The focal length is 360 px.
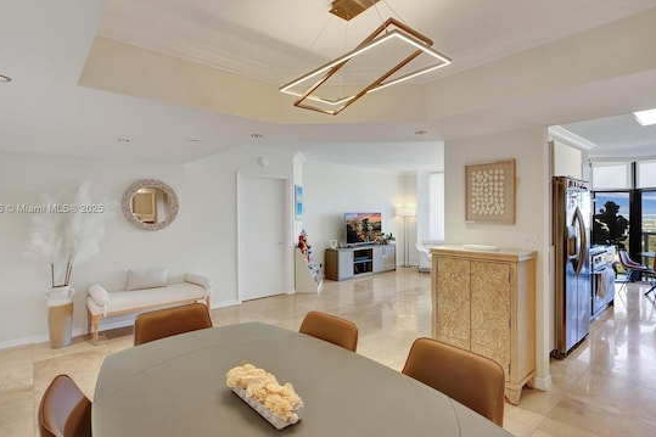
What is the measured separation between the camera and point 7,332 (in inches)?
164

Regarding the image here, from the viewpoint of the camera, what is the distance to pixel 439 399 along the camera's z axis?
4.78ft

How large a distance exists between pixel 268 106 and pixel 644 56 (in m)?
2.35

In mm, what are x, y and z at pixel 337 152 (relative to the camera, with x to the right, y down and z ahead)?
(177, -1180, 6410)

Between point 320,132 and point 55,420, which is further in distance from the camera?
point 320,132

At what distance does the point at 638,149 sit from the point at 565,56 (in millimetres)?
5508

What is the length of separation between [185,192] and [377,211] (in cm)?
488

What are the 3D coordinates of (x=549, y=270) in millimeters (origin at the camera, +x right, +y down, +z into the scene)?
(2070, 486, 3327)

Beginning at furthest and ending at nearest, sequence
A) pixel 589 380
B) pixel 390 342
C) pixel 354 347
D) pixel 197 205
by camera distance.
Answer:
pixel 197 205 → pixel 390 342 → pixel 589 380 → pixel 354 347

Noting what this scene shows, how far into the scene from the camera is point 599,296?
4.80 metres

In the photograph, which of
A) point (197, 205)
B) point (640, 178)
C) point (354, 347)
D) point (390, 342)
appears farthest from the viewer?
point (640, 178)

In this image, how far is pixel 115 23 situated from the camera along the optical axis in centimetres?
203

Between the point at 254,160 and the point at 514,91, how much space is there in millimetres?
4312

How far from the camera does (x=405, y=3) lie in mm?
1835

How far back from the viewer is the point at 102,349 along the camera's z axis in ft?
13.1

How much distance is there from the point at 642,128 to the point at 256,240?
565 centimetres

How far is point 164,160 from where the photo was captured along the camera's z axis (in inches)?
188

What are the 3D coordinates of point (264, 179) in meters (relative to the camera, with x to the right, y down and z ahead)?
(-1.07, -0.67, 6.14)

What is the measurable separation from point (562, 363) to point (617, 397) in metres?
0.65

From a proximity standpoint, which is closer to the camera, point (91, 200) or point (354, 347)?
point (354, 347)

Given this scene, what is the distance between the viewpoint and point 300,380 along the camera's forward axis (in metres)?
1.66

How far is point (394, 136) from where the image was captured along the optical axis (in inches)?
137
